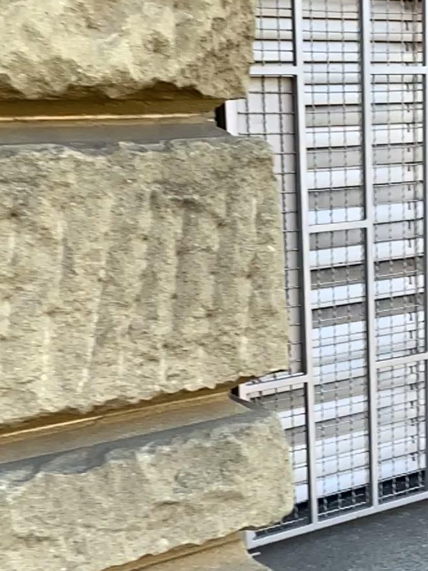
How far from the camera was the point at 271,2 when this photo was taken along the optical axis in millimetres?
2333

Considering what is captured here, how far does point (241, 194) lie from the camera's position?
1.82 meters

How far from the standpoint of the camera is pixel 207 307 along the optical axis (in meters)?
1.78

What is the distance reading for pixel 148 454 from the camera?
1.75m

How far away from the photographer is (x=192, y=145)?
5.81 feet

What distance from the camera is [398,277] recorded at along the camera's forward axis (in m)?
2.79

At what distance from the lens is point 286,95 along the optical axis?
238cm

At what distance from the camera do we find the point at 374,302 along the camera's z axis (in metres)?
2.76

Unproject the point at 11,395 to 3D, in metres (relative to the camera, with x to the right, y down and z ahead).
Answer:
(-0.31, 0.17, 1.62)

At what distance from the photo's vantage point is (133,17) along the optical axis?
1.67 metres

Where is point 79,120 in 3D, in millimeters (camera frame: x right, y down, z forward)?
(-216, -266, 1724)
